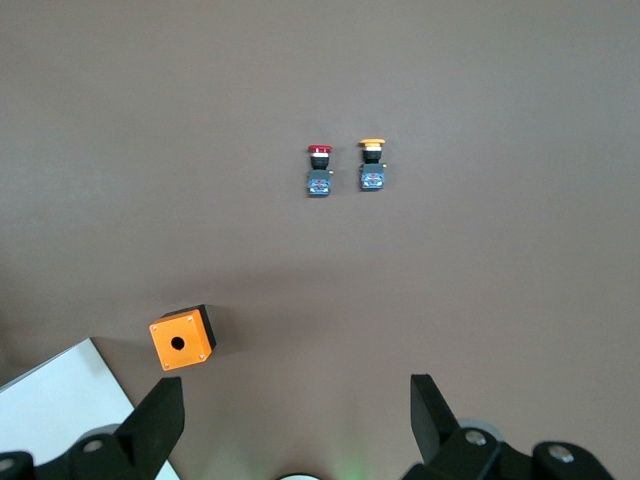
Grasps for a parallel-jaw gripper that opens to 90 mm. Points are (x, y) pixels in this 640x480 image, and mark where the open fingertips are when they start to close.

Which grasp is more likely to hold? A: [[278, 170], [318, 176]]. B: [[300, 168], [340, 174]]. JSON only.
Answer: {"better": "B", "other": "finger_hits_object"}

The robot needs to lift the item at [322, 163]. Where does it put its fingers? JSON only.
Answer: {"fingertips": [[303, 170], [336, 171]]}

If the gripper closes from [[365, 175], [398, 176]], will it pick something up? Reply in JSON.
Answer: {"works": false, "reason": "finger_hits_object"}

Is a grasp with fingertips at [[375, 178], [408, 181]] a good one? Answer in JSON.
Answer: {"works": false, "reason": "finger_hits_object"}

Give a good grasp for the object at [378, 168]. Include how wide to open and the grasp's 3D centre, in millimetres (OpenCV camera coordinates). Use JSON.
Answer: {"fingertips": [[355, 164], [388, 165]], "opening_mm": 53, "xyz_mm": [80, -123, 621]}

